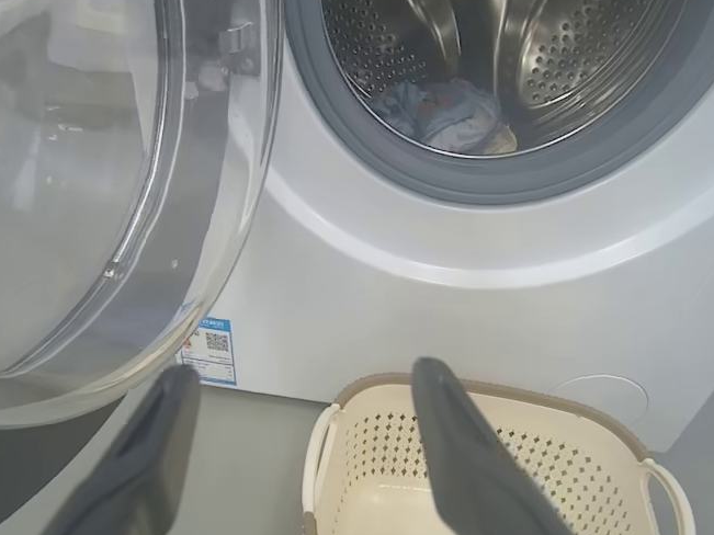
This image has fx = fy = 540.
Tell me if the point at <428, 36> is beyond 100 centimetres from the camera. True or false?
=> False.
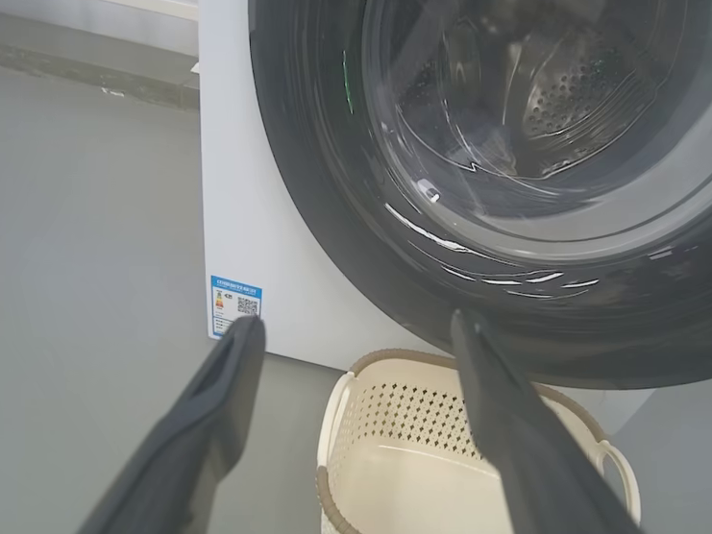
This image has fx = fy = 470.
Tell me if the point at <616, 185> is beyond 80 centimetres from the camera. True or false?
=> False.
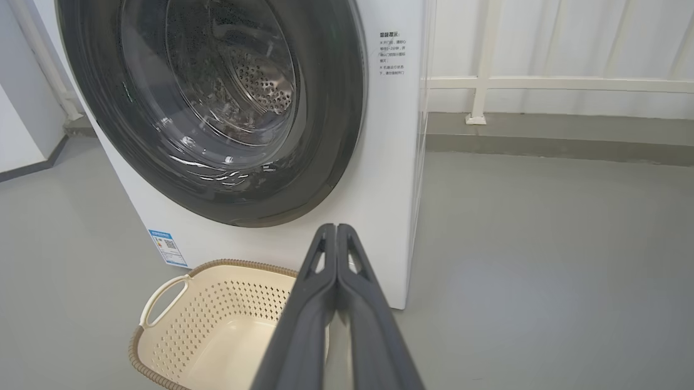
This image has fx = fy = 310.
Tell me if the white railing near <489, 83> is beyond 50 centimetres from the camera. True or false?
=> True.
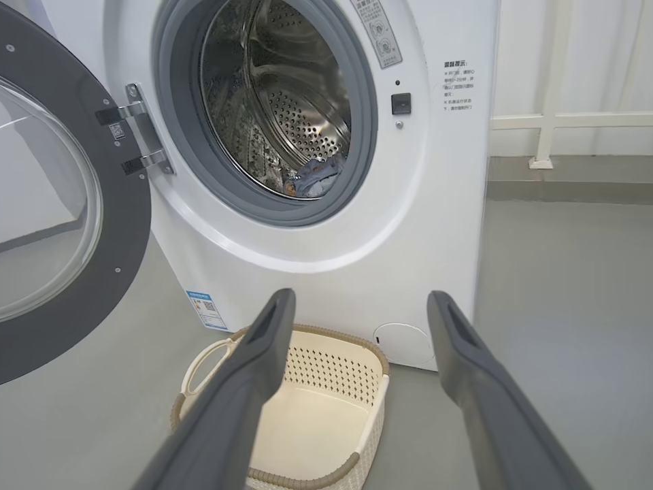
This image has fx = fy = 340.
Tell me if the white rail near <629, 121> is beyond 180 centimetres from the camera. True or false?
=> False.
